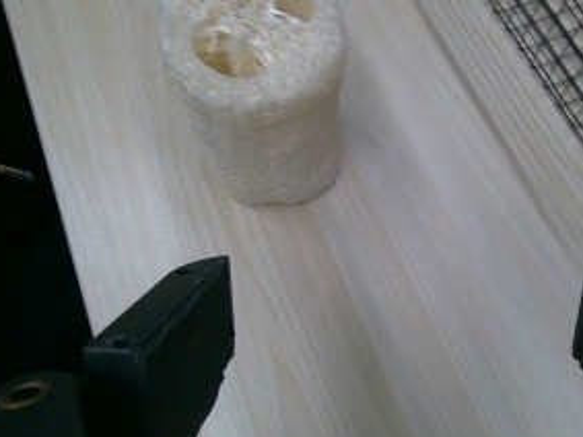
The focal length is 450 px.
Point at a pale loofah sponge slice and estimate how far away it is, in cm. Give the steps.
Location: (252, 50)
Opposite edges: (186, 102), (336, 102)
Apparent span = 336 − 186 = 150 px
True span ≈ 5.1 cm
Depth = focal length × true span / apparent span = 450 × 5.1 / 150 = 15.3 cm
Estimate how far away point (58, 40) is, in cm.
23.6
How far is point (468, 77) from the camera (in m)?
0.23
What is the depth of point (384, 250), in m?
0.20
